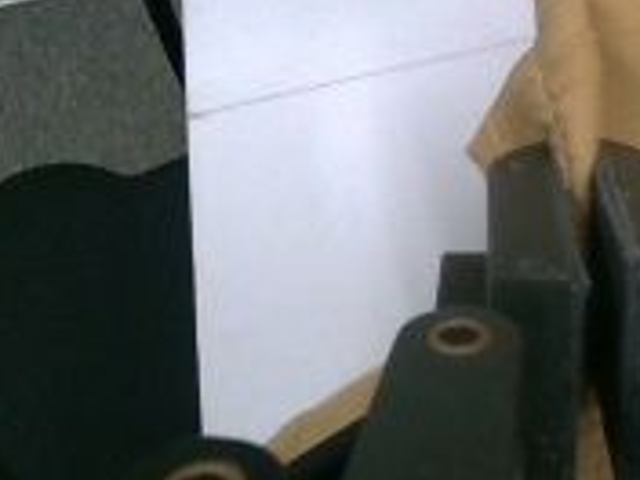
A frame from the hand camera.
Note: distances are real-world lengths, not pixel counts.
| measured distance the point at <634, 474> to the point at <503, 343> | 23 mm. |
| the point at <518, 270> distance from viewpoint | 78 mm. |
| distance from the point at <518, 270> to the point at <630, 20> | 60 mm. |
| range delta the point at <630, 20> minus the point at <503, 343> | 45 mm. |
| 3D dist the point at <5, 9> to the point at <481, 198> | 1180 mm. |
